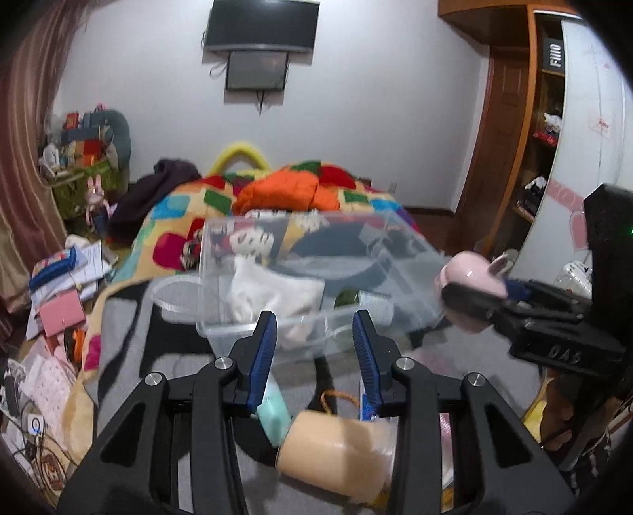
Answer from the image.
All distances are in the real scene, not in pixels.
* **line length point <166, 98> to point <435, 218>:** 2.66 m
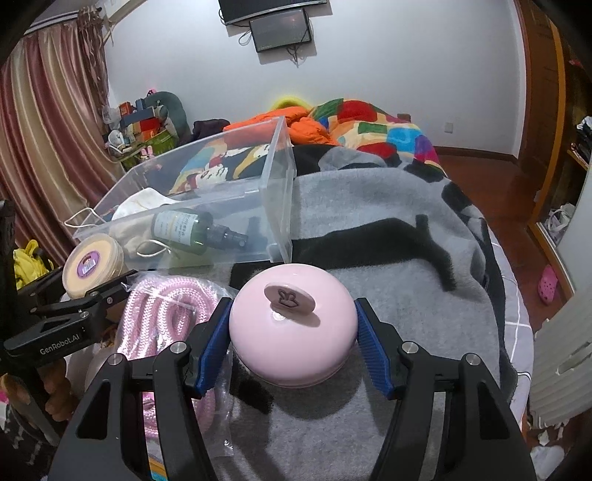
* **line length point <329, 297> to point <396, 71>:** 1.84 m
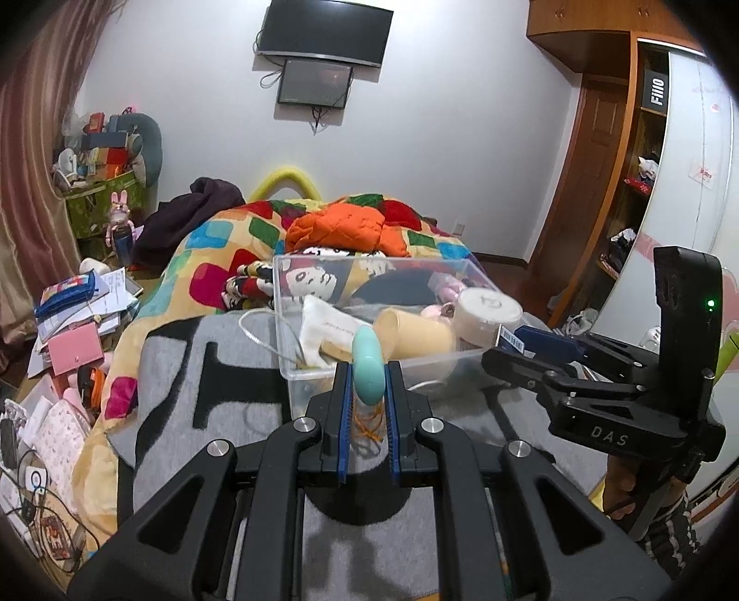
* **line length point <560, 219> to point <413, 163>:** 1.37 m
